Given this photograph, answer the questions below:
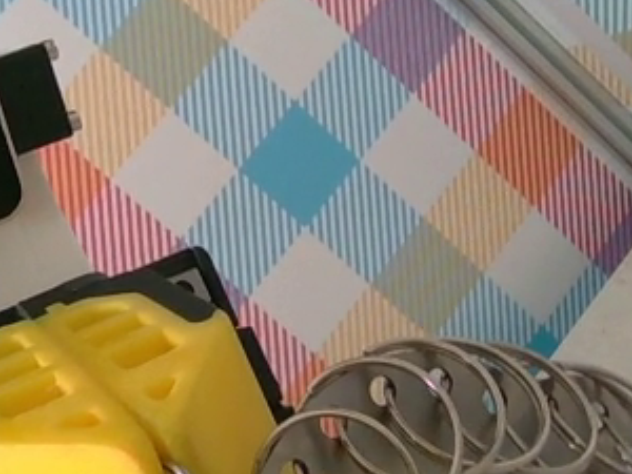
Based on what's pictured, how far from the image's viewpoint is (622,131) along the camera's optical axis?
90.0 cm

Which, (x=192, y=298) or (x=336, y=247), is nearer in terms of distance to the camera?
(x=192, y=298)

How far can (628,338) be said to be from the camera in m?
0.771

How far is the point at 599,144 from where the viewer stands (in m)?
0.913

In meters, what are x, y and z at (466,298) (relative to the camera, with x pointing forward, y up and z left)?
(0.877, -0.061, -0.149)

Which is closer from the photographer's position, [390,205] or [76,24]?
[76,24]

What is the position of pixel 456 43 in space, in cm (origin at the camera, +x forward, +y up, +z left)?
(86.3, 19.6, -13.9)

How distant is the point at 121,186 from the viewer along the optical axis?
2.485ft

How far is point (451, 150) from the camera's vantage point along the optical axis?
0.866 m

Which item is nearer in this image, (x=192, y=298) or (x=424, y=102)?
(x=192, y=298)

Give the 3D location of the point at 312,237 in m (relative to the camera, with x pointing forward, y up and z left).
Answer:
(0.819, 0.000, 0.005)

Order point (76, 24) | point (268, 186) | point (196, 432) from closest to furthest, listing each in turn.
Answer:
point (196, 432) → point (76, 24) → point (268, 186)

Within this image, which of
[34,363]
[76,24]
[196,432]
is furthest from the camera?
[76,24]

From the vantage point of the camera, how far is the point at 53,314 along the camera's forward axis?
0.512 ft

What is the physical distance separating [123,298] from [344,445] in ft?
0.161

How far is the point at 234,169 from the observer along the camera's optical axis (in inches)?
31.20

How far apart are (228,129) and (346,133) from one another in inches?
4.68

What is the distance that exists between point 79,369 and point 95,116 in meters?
0.657

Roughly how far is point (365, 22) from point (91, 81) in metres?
0.277

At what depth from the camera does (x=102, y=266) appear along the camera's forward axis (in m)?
0.754

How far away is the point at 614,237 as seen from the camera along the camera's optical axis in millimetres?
932

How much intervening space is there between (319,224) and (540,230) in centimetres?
24.0

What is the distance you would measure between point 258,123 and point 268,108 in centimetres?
1.8
